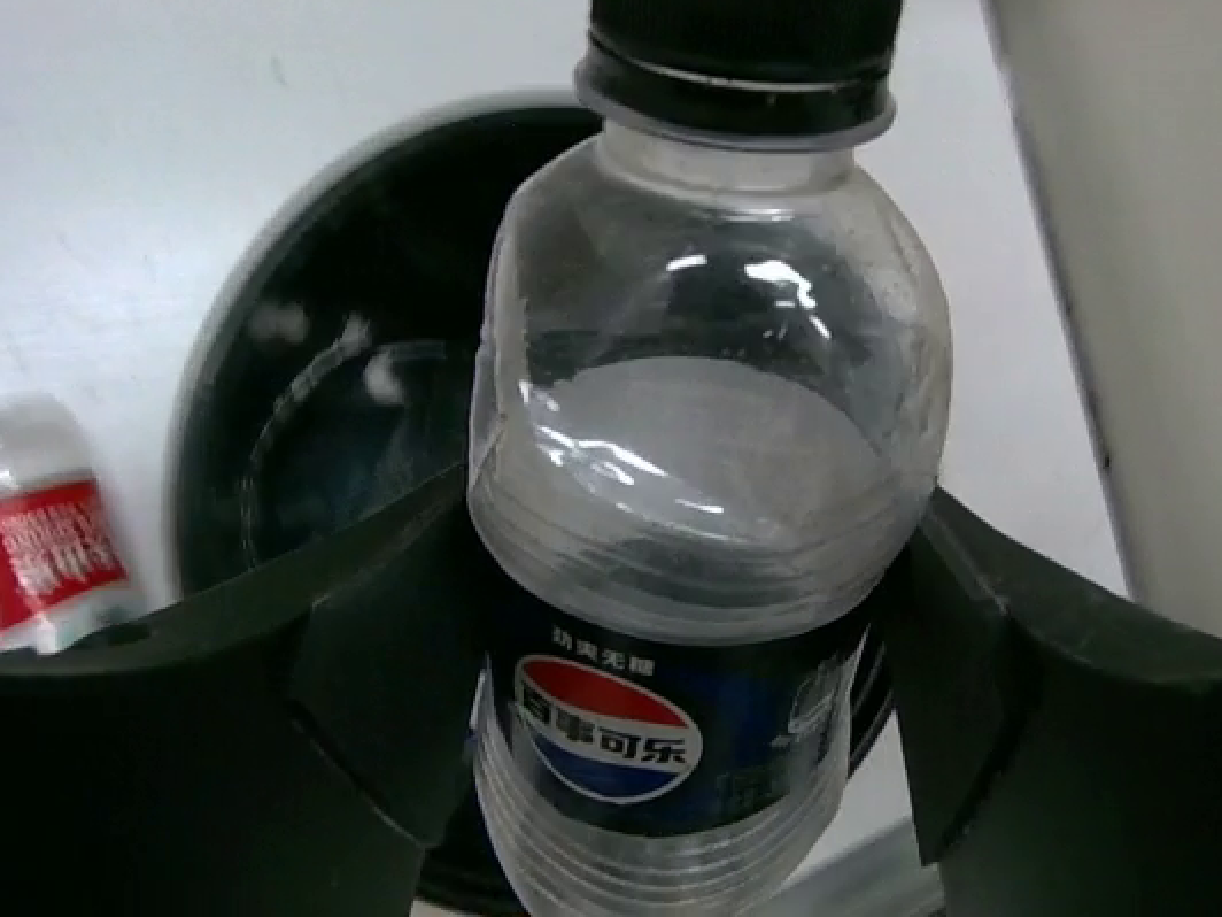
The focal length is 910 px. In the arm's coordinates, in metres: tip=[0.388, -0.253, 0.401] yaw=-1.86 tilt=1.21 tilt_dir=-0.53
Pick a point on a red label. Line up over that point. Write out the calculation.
Red label: pixel (58, 555)
Going straight down, the gripper lands at: (685, 475)
Error right in the picture ≈ -0.108 m
Error up in the picture ≈ -0.001 m
Picture right, in the arm's axes = (cos(yaw), sin(yaw)) = (cos(-1.86), sin(-1.86)) = (-0.285, -0.958)
Picture up, in the arm's axes = (-sin(yaw), cos(yaw)) = (0.958, -0.285)
Move = error right · picture right + error up · picture up = -0.108 · (-0.285, -0.958) + (-0.001) · (0.958, -0.285) = (0.030, 0.104) m
Goal = tip + move = (0.388, -0.253) + (0.030, 0.104) = (0.418, -0.149) m
Distance to move = √(0.030² + 0.104²) = 0.108 m
Already lined up (within 0.02 m)? 0.108 ≥ 0.02, so no
